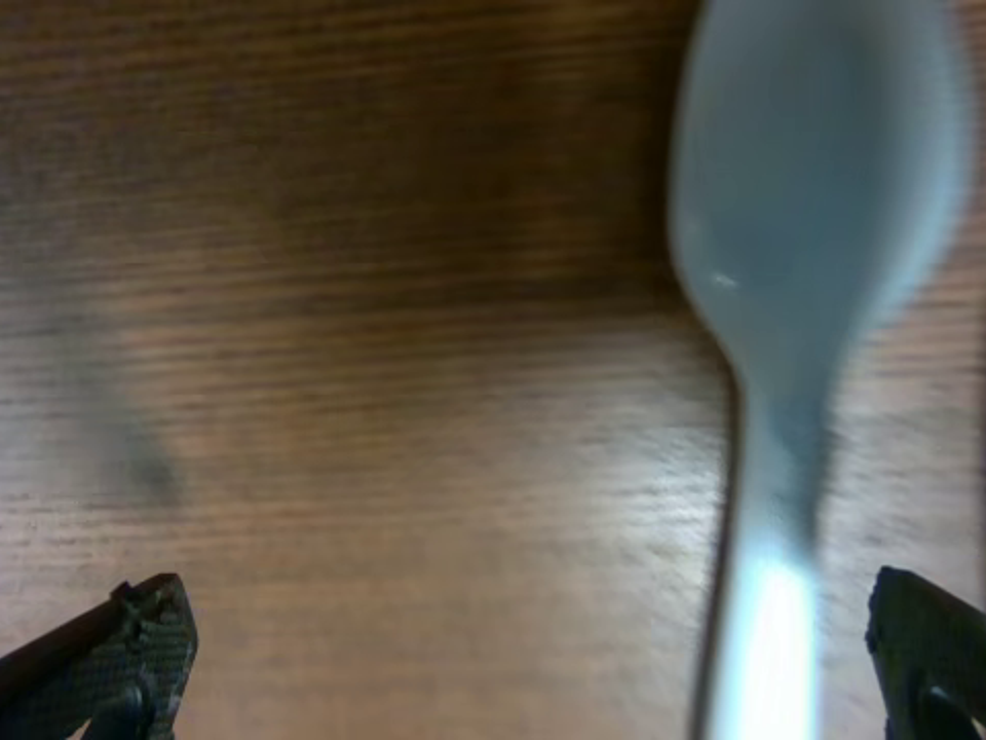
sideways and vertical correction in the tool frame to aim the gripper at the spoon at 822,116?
right by 1.5 in, up by 2.6 in
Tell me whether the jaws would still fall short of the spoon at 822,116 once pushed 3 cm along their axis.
no
